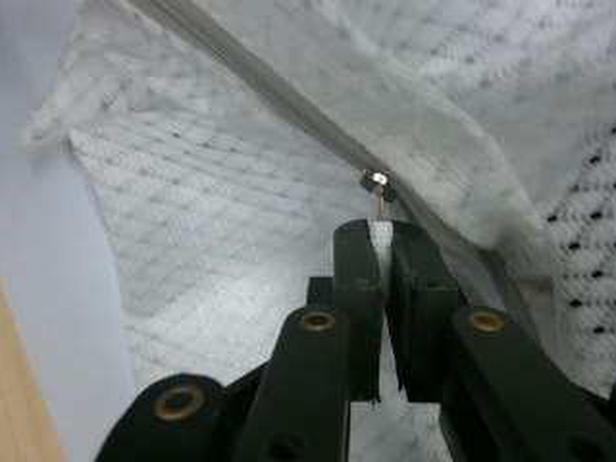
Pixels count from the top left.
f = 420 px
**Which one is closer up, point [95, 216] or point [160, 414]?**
point [160, 414]

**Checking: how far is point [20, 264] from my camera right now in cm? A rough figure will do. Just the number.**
13

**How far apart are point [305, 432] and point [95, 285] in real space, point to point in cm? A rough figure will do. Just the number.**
11

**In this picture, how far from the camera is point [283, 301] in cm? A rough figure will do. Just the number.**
12

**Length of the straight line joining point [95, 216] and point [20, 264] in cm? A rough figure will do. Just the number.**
3

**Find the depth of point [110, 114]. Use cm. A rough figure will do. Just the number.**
14

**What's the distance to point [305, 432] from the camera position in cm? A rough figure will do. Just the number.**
4

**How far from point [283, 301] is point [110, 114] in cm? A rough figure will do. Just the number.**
8

